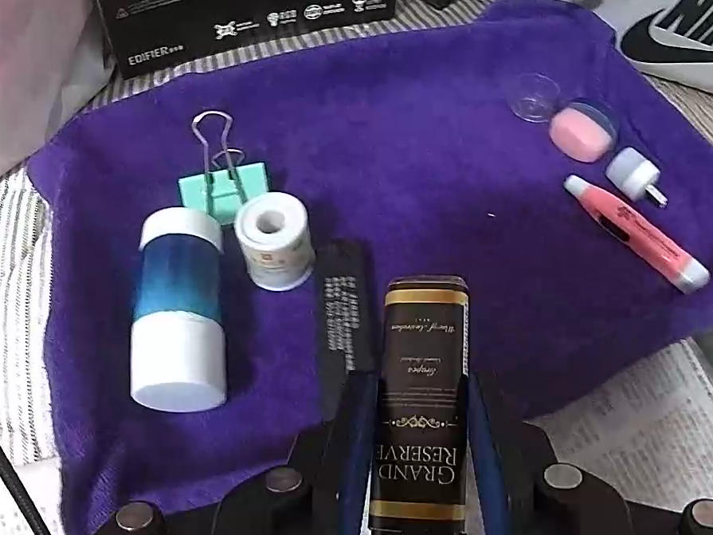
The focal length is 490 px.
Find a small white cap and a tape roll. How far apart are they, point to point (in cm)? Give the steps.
Small white cap: pixel (635, 171), depth ≈ 23.5 cm
Tape roll: pixel (274, 243), depth ≈ 18.1 cm
Gap across the image ≈ 17.3 cm
Depth gap = 23.5 − 18.1 = 5.4 cm
Total distance = √(gap across the image² + depth gap²) = √(17.3² + 5.4²) = 18.1 cm
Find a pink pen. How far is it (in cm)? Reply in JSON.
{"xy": [635, 230], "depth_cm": 22.4}
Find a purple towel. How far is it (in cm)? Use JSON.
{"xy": [396, 138], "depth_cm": 25.9}
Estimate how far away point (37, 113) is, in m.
0.223
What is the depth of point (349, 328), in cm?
18.5
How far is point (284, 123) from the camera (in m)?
0.255
